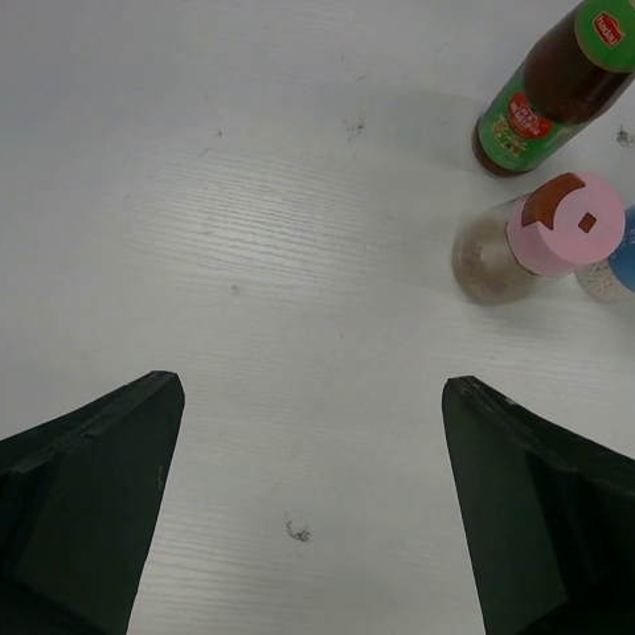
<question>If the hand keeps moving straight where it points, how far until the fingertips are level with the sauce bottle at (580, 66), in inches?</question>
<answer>6.6 inches or so.</answer>
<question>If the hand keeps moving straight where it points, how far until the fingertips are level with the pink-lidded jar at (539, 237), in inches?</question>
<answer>4.2 inches or so.</answer>
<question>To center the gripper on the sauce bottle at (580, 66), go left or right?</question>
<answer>Right.</answer>
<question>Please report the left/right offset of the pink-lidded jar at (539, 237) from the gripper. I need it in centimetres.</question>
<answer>My estimate is 10.5 centimetres right.</answer>
